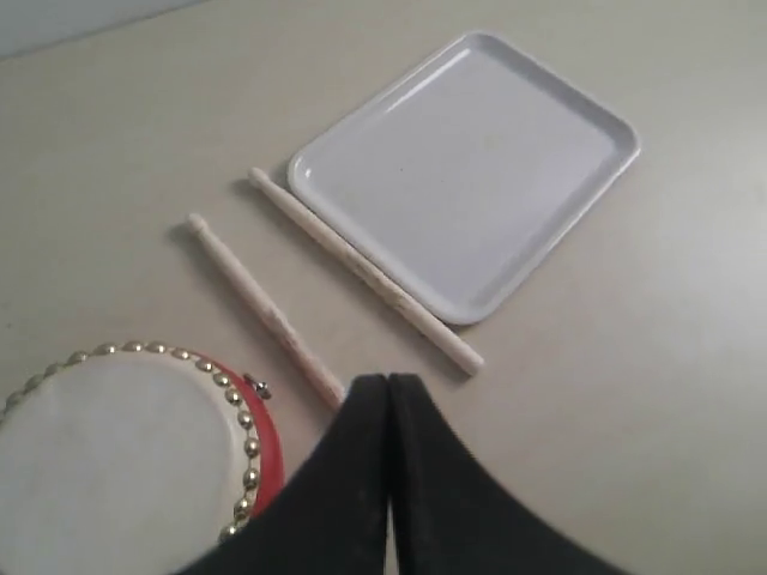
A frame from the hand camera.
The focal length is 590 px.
> Reading the image from its right edge, does the drumstick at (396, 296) come later than the drum?
No
> If the drumstick shifted slightly left in the frame, would the horizontal distance between the drumstick and the drum shrink?
Yes
> First claim: the drum is not nearer the camera than the drumstick. Second claim: the drumstick is not nearer the camera than the drum. Which is accurate, the second claim or the first claim?
The second claim
> Suppose the lens is sharp at the distance of the drum. Is the drumstick blurry from being behind the focus or in front of the focus?
Behind the focus
